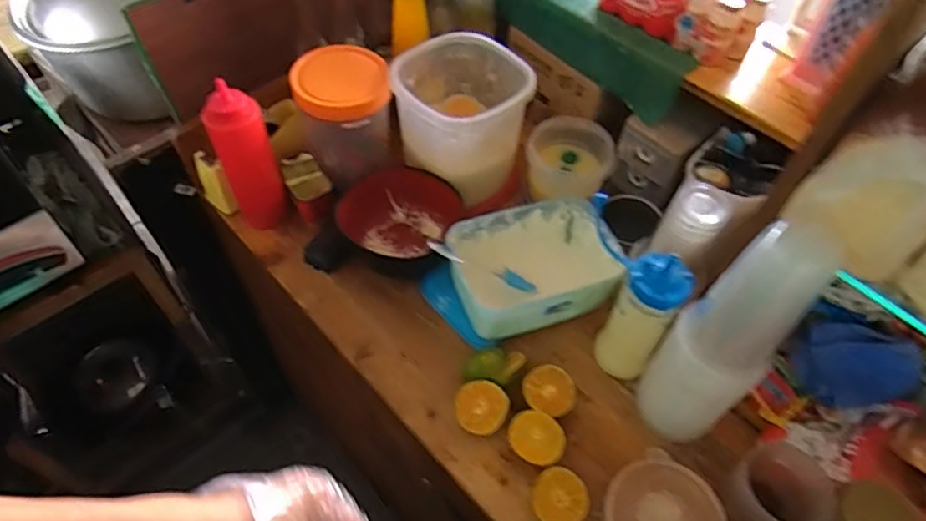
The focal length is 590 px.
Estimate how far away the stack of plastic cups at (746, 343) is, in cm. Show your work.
Opposite edges: (644, 421), (828, 239)
Actual size ~ 24.7 cm
Size in the image = sqrt((828 - 644)**2 + (421 - 239)**2) = 259 px
Distance from the camera = focal length * actual size / size in the image = 590 * 24.7 / 259 = 56.3 cm
